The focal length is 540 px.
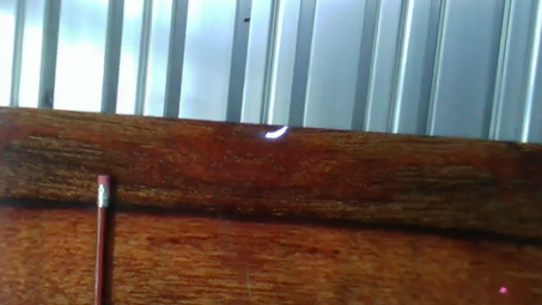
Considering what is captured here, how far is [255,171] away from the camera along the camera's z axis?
33.9 centimetres

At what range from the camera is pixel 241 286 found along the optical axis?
339 millimetres

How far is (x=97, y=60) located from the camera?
34.1 centimetres

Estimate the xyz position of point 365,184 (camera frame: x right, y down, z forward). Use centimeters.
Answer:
(5.9, 2.0, 34.1)

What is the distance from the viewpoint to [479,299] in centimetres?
34.2

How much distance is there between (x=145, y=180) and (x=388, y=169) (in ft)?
0.502

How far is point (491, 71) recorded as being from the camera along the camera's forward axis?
1.134ft

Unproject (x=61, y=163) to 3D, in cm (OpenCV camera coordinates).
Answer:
(-13.2, 0.7, 33.7)

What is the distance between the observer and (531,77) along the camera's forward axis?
1.136 feet

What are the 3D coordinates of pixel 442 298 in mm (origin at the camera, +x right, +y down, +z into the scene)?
(107, 92, 342)

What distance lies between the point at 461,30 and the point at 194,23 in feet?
0.547

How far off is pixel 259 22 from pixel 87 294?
8.03 inches

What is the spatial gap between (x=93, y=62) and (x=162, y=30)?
1.88 inches

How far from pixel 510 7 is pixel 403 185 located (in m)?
0.128

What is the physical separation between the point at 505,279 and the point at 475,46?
0.147m

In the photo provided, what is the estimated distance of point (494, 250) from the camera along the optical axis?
0.342m

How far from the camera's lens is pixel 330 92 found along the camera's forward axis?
13.53 inches

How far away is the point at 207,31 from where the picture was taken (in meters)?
0.343
